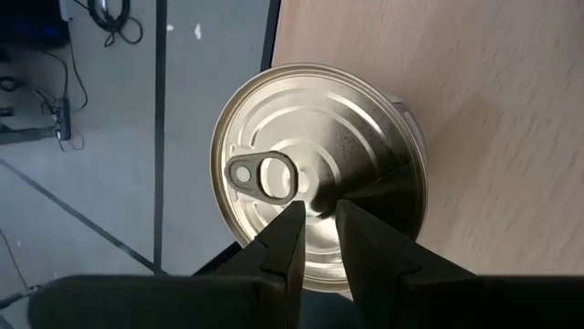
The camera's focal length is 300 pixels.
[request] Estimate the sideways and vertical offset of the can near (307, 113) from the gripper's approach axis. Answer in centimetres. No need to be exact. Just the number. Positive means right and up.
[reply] [-1, 4]
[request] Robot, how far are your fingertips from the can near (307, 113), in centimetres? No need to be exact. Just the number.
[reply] 4
